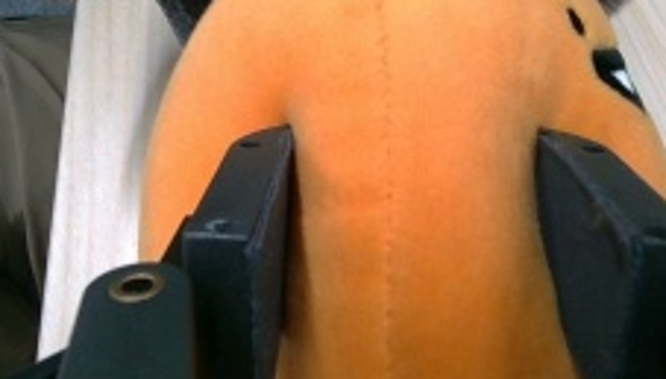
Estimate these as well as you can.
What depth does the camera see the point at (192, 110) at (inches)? About 4.2 in
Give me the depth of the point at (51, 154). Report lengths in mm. About 307 mm
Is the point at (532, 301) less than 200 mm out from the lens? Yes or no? Yes
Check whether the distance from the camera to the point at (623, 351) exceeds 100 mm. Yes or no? No
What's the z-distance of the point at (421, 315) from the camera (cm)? About 8.3 cm
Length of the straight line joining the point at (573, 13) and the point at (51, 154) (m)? About 0.261 m
